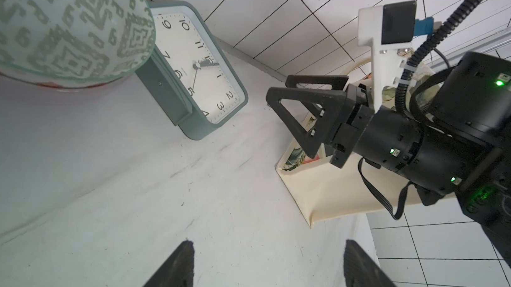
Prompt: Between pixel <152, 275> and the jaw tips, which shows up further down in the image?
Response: pixel <152, 275>

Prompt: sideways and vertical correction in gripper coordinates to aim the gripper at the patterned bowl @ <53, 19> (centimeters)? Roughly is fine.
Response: 16 centimeters to the left, then 9 centimeters up

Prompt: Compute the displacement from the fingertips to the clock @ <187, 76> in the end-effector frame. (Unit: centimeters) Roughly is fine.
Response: 9 centimeters to the left, then 3 centimeters up, then 18 centimeters forward

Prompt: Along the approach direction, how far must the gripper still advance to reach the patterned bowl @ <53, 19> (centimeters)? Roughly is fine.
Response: 11 centimeters

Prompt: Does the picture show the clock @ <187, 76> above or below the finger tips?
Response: above

